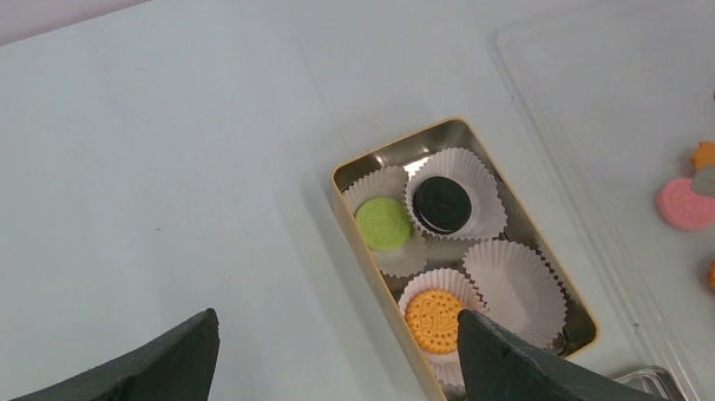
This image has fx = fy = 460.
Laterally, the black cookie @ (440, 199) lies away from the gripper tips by seventy-nine millimetres to the right.
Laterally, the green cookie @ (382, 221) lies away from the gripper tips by thirty-five millimetres to the right.
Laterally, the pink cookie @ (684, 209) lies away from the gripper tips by two hundred seventy-seven millimetres to the right.
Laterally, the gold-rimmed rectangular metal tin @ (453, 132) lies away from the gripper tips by eighty-nine millimetres to the right.
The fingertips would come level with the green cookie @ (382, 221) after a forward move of one hundred seventy-eight millimetres.
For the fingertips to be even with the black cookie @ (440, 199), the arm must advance one hundred eighty-six millimetres.
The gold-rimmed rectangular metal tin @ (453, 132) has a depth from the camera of three hundred fifty-three millimetres.
